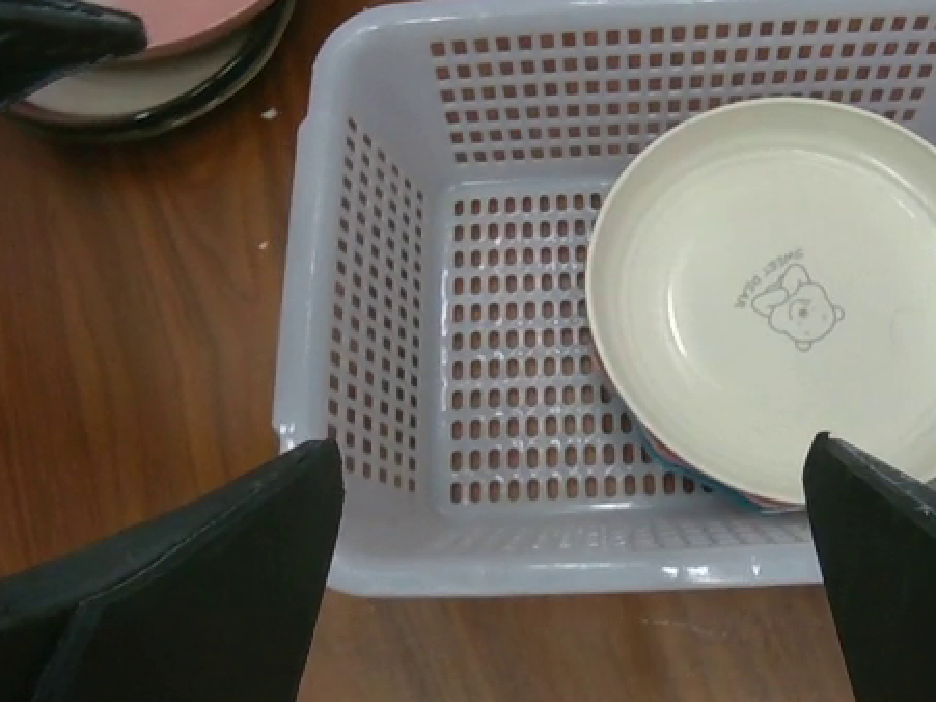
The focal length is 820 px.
Input: Robot self-check: advance 400 mm in gripper direction; still short of the red-rimmed cream plate seen at x=800, y=273? Return JSON.
Output: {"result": false}
Input: Align with the red-rimmed cream plate seen at x=800, y=273: left or right? Return JSON.
Output: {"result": "right"}
Input: Lateral shift needed to align the end effector with the white lattice plastic basket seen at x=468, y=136? Answer in mm. Return JSON. Use signs: + is right.
Output: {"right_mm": -58}
Input: How far away along the pointing direction is the white lattice plastic basket from the gripper fingertips? Answer in mm. Return JSON.
Output: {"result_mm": 283}
